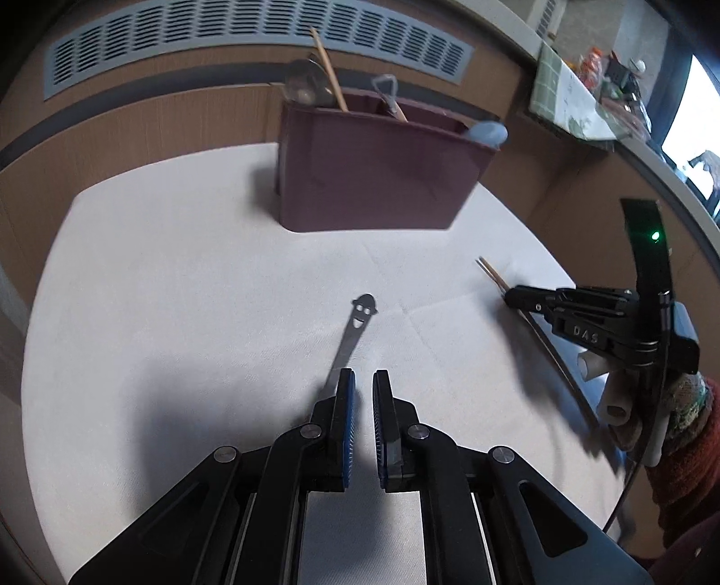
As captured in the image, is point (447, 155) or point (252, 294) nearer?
point (252, 294)

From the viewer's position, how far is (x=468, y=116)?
0.397 m

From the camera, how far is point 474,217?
315 millimetres

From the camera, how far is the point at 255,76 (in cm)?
22.7

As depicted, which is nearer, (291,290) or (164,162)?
(291,290)

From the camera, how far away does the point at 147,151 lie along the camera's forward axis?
0.222 meters

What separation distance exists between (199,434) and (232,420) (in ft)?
0.068

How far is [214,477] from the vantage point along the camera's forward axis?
5.2 cm

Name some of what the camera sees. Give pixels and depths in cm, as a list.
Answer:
- white cloth-covered table (179, 279): 16.2 cm
- stick (490, 272): 25.2 cm

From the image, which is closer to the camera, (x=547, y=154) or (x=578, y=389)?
(x=578, y=389)

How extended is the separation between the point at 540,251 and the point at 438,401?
0.949 feet

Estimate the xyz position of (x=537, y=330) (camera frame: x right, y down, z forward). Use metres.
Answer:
(0.165, 0.025, 0.220)

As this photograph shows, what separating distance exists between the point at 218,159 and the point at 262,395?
10.86 inches

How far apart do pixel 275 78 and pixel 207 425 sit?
358mm

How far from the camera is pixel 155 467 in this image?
0.305ft

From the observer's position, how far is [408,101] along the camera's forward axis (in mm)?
334

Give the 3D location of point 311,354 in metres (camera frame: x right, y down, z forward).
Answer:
(-0.029, 0.029, 0.158)

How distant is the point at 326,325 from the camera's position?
17.2 centimetres
